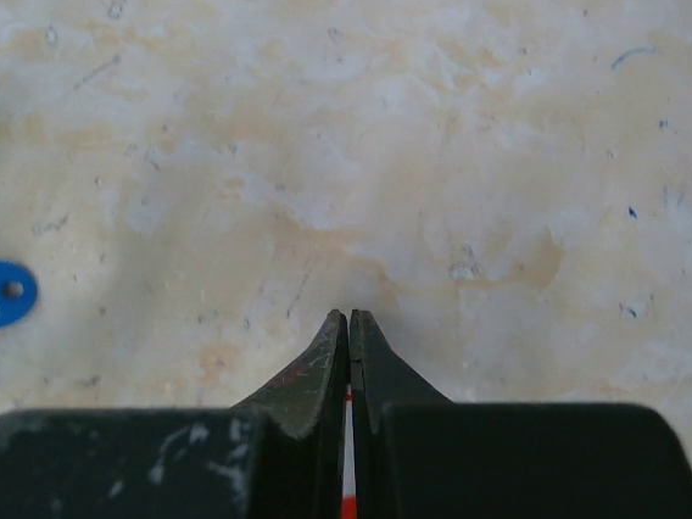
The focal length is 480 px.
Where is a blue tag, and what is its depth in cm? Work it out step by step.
Location: (6, 288)
Opposite edges: (6, 262), (6, 324)
Size in the image = 324 - 262 = 62 px
Real size ~ 2.0 cm
Distance from the camera = focal length * real size / size in the image = 480 * 2.0 / 62 = 15.5 cm
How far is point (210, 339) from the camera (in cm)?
15.6
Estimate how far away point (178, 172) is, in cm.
16.3
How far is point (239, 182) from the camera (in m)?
0.164
